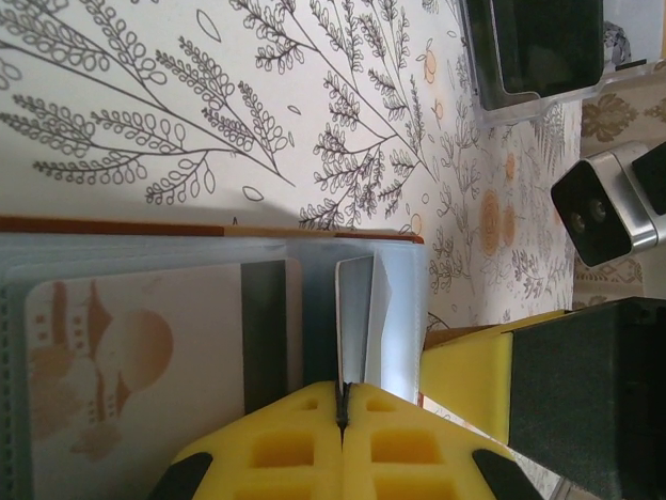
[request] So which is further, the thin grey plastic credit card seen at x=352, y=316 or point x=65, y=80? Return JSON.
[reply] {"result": "thin grey plastic credit card seen at x=352, y=316"}
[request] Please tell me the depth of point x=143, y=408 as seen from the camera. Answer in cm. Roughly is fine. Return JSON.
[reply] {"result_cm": 7}
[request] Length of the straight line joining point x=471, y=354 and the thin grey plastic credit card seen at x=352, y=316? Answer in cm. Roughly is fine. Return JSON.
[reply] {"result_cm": 5}
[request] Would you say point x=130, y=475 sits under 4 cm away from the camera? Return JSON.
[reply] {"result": false}
